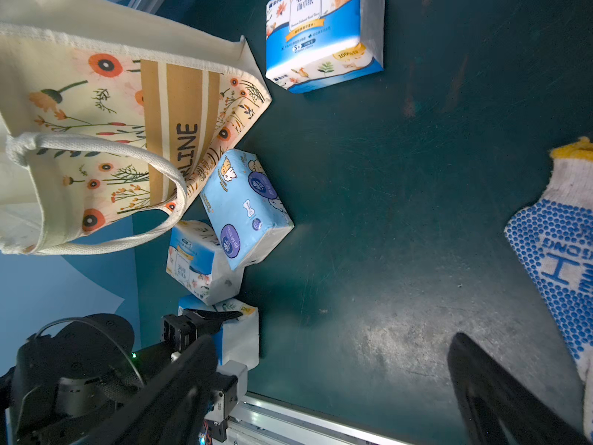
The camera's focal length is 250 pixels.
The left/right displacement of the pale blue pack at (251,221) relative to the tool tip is 10.4 centimeters left.
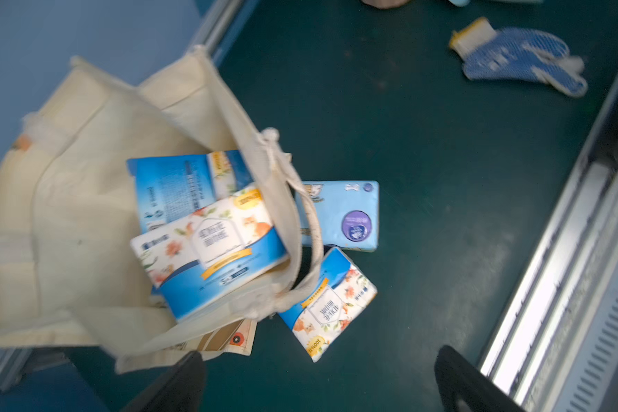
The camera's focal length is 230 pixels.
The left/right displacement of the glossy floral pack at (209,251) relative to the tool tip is 10.9 centimeters left.
